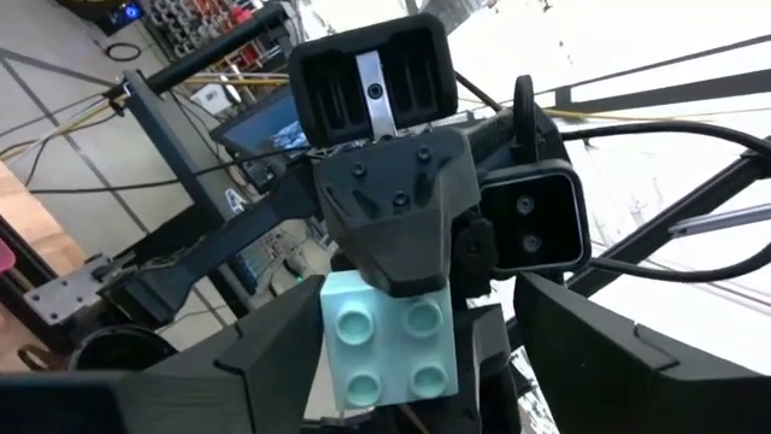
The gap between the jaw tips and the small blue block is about 20 millimeters.
